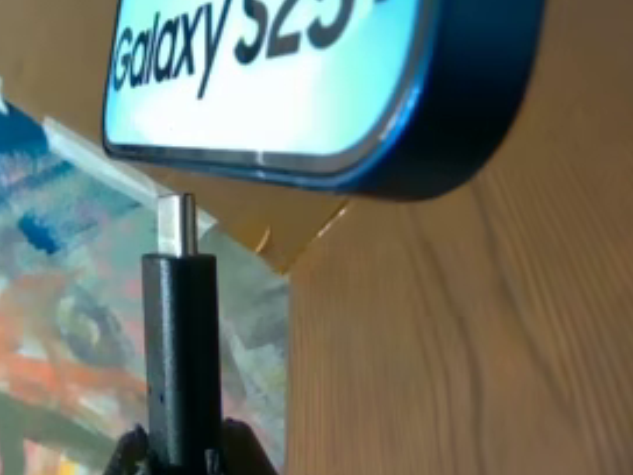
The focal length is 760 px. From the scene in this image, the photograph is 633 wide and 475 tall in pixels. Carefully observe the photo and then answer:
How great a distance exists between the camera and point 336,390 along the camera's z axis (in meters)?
0.67

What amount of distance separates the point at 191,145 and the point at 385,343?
58.6 centimetres

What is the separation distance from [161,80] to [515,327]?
0.47 metres

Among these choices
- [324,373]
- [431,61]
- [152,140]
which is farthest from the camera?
[324,373]

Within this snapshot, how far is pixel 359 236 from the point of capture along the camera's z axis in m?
0.80

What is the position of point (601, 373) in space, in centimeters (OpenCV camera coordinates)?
(14.9, 7.3, 44.6)

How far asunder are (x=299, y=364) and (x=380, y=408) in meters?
0.17

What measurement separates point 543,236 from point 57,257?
610 mm

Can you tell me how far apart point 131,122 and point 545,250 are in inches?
19.09

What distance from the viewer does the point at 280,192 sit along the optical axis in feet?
2.85

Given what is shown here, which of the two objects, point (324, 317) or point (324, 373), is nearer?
point (324, 373)

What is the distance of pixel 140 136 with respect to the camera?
0.08 m

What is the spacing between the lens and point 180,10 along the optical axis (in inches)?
3.10

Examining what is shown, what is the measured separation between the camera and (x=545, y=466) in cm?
44.1

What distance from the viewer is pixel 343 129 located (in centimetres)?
4.8

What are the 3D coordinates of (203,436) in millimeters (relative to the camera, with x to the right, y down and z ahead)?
(-13, 23, 86)

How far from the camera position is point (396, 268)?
0.70 meters

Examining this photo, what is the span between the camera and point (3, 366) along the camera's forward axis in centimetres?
102.8

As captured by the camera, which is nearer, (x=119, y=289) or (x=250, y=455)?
(x=250, y=455)

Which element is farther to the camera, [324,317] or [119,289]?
[119,289]

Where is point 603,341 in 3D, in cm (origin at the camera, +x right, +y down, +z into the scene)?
(15.4, 5.6, 45.7)

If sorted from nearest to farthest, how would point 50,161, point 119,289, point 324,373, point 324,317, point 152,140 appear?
point 152,140, point 324,373, point 324,317, point 50,161, point 119,289

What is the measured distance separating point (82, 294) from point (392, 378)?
0.51 m
